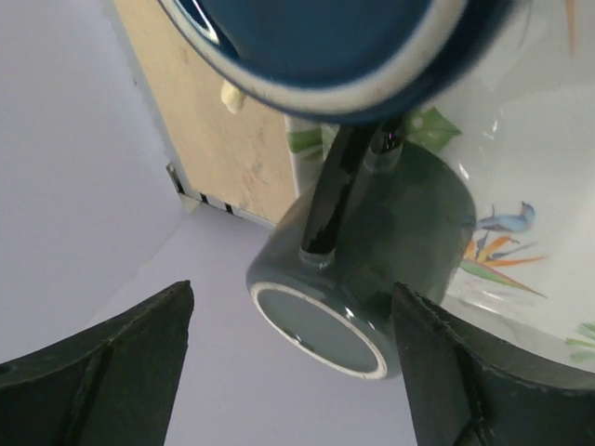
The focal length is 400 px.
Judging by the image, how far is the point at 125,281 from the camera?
377 mm

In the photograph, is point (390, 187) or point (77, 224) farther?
point (77, 224)

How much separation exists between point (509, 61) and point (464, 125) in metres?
0.032

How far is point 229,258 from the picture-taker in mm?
375

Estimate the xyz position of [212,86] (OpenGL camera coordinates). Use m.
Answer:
(-0.050, 0.081, -0.239)

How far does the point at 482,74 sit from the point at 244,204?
0.707 ft

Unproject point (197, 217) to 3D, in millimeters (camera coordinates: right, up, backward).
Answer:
(-100, 5, -407)

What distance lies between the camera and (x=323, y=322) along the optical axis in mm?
165

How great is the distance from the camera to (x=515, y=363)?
0.246 feet

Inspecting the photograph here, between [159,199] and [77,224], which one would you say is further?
[159,199]

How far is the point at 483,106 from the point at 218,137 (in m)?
0.174

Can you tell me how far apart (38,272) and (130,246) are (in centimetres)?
7.9

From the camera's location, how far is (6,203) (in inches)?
10.45

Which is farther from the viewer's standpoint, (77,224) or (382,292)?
(77,224)

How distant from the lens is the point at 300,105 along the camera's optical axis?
0.288 ft

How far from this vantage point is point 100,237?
33.9cm

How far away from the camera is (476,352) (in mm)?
82
